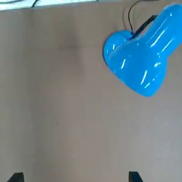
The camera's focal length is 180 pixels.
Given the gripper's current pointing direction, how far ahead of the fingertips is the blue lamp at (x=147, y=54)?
Around 125 mm

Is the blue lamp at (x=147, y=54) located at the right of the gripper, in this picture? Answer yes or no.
Yes

